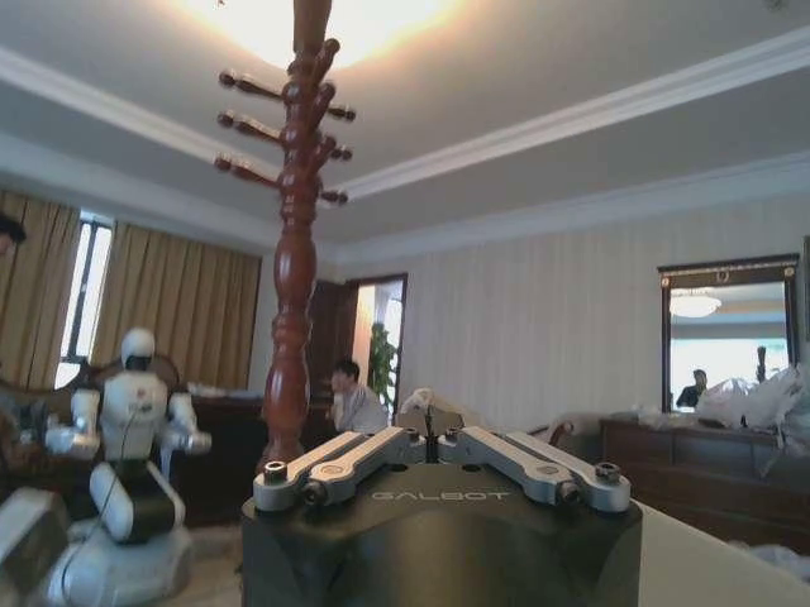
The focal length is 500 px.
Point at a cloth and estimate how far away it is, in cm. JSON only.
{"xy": [358, 411], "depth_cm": 379.6}
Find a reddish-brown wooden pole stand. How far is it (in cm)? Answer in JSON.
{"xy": [308, 98], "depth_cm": 95.6}
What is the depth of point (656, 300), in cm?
335.9
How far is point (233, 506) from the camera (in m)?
3.160
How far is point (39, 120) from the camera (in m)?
3.221
